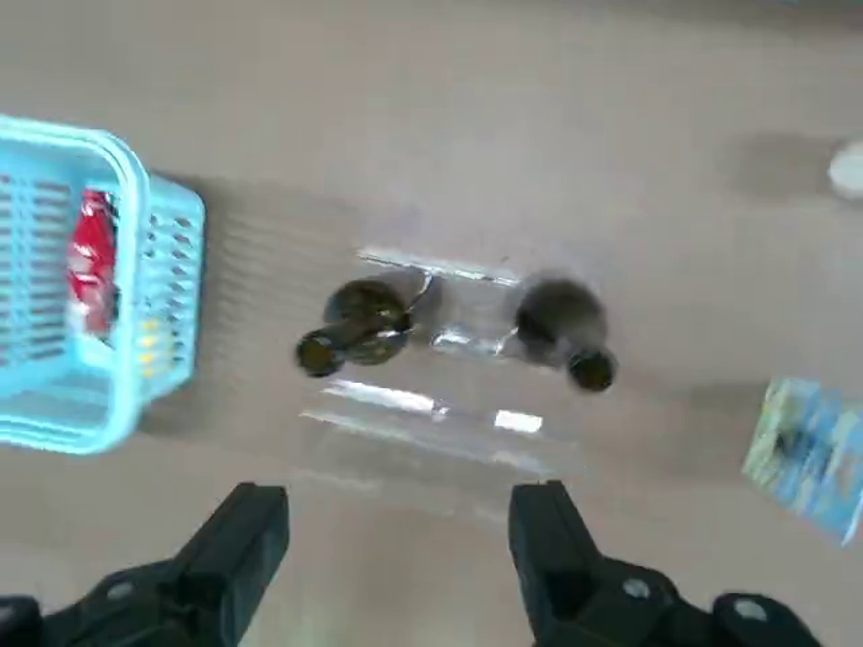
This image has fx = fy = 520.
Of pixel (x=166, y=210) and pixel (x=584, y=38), pixel (x=584, y=38) is lower.
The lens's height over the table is 64.2 cm.
